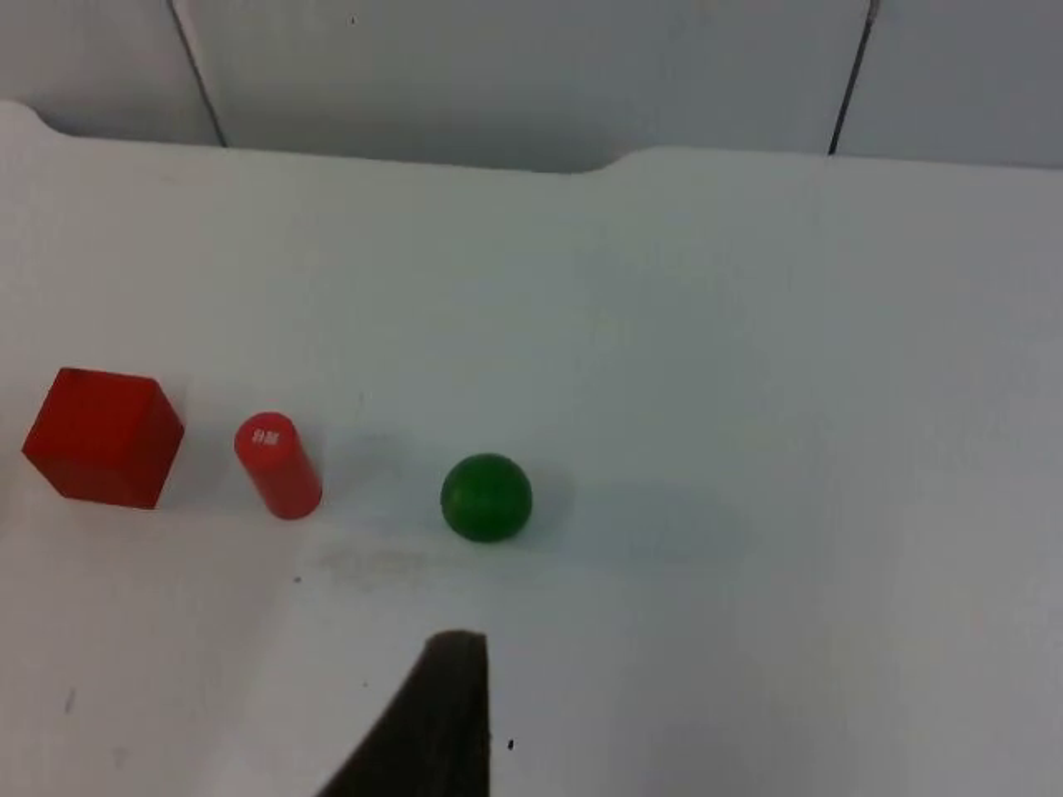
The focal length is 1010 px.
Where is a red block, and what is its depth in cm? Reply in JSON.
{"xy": [105, 435], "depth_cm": 48.1}
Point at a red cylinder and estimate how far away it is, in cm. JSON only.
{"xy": [274, 460], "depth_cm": 46.4}
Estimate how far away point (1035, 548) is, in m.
0.494
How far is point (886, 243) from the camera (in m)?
0.597
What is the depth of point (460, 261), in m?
0.598
